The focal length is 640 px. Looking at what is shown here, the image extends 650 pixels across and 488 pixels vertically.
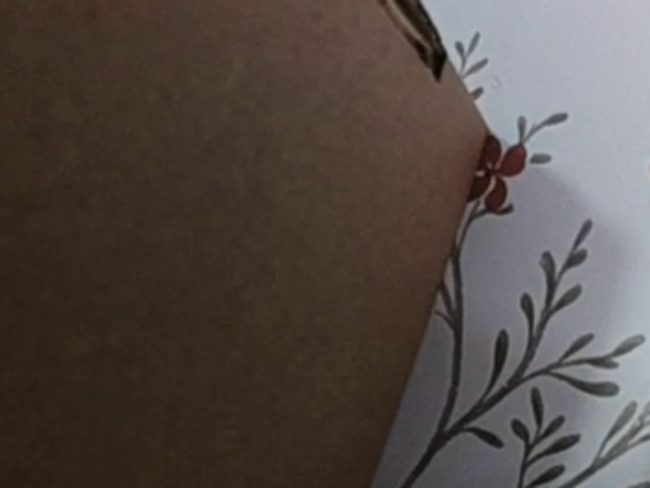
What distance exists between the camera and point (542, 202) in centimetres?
9.2

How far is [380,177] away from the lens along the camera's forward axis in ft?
0.249

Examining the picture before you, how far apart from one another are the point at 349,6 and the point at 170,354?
38mm

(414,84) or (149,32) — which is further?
(414,84)

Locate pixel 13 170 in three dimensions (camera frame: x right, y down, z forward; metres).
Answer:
(-0.020, -0.005, 0.038)

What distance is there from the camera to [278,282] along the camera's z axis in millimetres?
65

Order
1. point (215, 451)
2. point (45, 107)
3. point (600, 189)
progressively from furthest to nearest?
point (600, 189), point (215, 451), point (45, 107)

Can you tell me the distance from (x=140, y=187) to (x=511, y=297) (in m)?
0.063

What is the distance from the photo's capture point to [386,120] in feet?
0.240

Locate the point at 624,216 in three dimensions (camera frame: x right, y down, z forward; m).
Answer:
(0.042, -0.004, 0.083)

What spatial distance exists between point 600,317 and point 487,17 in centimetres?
5.7

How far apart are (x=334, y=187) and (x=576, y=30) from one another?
5.6 cm

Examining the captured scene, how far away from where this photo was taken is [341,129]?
0.066m

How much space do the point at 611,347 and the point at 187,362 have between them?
2.25 inches

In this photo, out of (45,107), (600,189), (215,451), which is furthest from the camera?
(600,189)

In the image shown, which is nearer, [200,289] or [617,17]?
[200,289]

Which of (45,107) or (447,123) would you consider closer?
(45,107)

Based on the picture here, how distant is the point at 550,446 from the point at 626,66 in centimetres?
5.8

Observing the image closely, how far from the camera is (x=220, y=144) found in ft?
0.174

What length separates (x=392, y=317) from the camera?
3.50 inches

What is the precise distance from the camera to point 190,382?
0.057 m

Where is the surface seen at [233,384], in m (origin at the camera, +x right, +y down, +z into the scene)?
(-0.009, 0.014, 0.062)

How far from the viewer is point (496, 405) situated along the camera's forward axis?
89 millimetres
